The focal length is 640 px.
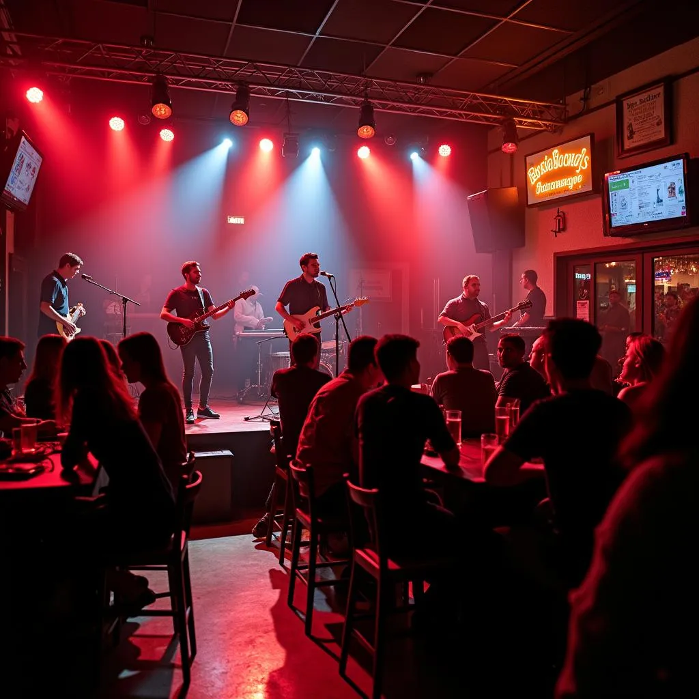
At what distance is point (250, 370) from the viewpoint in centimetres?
1035

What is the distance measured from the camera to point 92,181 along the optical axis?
10.3 metres

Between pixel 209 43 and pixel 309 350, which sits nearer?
pixel 309 350

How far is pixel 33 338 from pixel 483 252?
7.08 meters

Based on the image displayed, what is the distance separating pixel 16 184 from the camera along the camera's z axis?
685 centimetres

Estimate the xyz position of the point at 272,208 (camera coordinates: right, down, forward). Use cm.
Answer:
(-138, -250, 1137)

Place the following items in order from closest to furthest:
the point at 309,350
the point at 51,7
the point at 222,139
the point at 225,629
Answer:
the point at 225,629
the point at 309,350
the point at 51,7
the point at 222,139

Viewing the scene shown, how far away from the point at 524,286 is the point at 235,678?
7120 mm

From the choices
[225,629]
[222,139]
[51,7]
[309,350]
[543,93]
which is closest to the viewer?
[225,629]

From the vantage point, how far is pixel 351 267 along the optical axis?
11656 millimetres

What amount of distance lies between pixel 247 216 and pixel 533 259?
16.5 feet

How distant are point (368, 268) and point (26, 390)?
8185mm

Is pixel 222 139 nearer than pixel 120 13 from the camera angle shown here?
No

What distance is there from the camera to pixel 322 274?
676cm

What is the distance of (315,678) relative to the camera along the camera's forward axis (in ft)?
9.11

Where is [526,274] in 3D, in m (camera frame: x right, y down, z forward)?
(2.40, -1.02, 8.68)

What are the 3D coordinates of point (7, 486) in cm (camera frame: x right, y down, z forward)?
(-136, 55, 255)

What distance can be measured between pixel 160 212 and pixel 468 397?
843 cm

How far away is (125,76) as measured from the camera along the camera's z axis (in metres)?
8.65

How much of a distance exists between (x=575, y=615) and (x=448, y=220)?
34.8 feet

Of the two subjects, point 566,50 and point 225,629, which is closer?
point 225,629

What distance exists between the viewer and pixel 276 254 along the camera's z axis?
11461 mm

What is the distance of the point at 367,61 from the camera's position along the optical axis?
8344 mm
